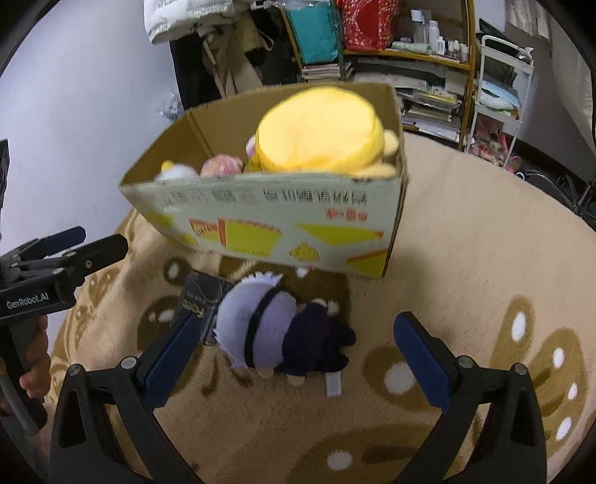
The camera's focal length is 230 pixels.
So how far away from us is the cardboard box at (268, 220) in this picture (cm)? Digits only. 14.9
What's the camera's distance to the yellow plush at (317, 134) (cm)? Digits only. 11.5
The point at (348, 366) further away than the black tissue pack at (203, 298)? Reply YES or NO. NO
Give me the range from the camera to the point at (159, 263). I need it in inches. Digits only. 10.1
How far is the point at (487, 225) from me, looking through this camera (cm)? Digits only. 18.4
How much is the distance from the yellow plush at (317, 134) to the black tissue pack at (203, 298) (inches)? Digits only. 6.5
